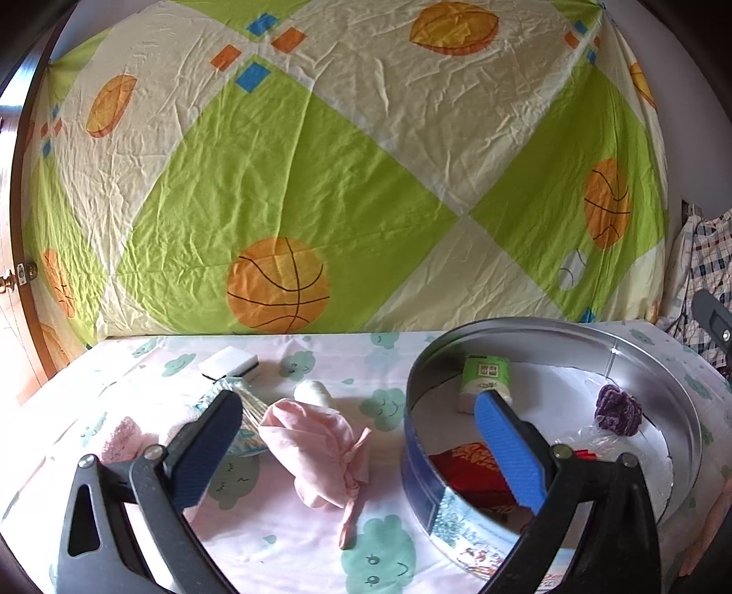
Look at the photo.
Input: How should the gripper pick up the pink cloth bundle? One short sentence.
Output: Pinch the gathered fabric gently and lift it slowly.
Input: Tell me whether the red satin pouch @ (476,471) is closer to the camera than the point @ (314,393).
Output: Yes.
Input: Tell me the distance from the viewpoint to the point @ (485,377).
Output: 23.3 centimeters.
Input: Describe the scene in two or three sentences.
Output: A two-fingered gripper with blue pads faces a surface covered by a pale sheet with smiling green cloud-like prints. On the right is a round metal tin holding a few small items, and on the left are a pink cloth bundle and other small things. A green and cream cloth with basketballs hangs behind them.
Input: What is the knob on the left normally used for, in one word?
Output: Opening
